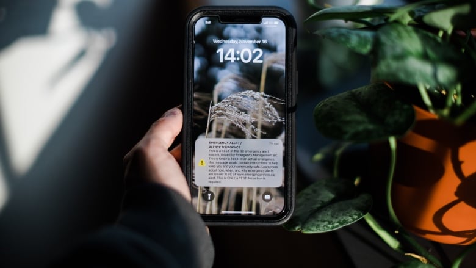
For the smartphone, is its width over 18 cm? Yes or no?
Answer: no
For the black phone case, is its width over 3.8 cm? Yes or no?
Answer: yes
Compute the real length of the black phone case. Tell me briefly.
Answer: 15.7 cm or so.
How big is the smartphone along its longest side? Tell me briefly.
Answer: About 15.7 cm, I think.
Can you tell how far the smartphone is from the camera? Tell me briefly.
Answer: Roughly 39.3 cm from the viewpoint.
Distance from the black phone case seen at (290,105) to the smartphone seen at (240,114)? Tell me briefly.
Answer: About 3.6 cm, straight-line.
